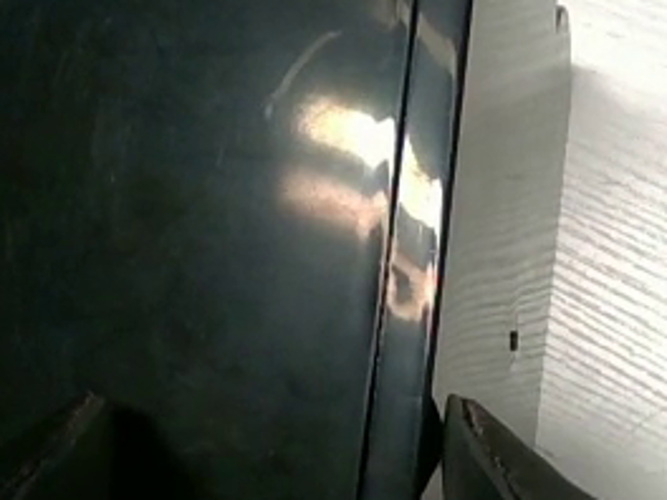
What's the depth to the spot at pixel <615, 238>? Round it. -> 0.31 meters
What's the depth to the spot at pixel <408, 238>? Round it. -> 0.14 meters
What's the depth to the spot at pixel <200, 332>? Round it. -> 0.14 meters
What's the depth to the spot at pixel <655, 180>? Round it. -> 0.31 meters
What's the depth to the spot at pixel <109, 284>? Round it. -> 0.15 meters
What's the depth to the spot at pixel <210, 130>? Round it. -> 0.15 meters
